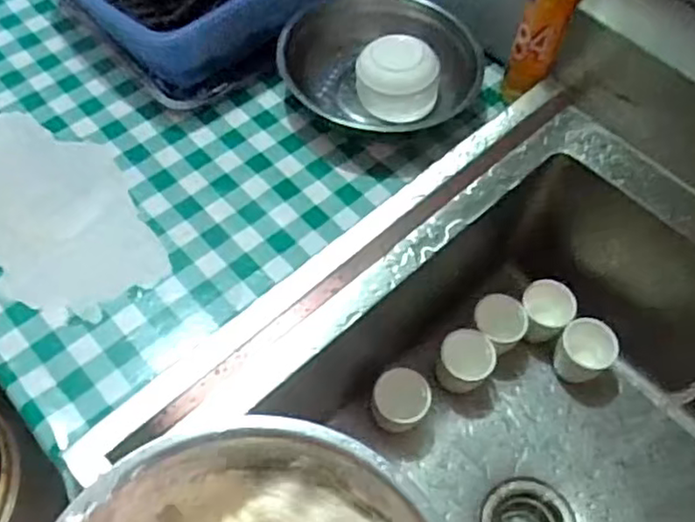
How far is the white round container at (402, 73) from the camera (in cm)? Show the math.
Edge pixels: (397, 34), (398, 123)
True span ≈ 10.9 cm
Span in pixels = √((398 − 397)² + (123 − 34)²) = 89 px
Focal length ≈ 680 px
Depth = focal length × true span / span in pixels = 680 × 10.9 / 89 = 83.3 cm
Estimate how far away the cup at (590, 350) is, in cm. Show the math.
Edge pixels: (553, 351), (619, 351)
True span ≈ 8.4 cm
Span in pixels = 619 − 553 = 66 px
Depth = focal length × true span / span in pixels = 680 × 8.4 / 66 = 86.5 cm
